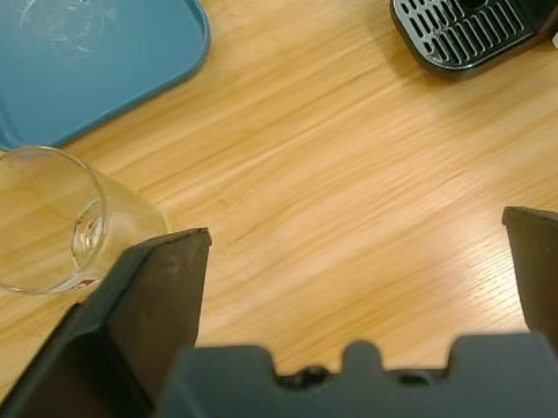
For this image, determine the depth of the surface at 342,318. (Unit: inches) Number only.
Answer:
10.2
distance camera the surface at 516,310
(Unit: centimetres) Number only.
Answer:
24.3
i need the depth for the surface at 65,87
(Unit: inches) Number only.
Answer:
12.7
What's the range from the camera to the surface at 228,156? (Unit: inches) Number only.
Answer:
11.6
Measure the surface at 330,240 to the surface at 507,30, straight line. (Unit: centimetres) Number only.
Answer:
17.9
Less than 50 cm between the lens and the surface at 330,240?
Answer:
yes
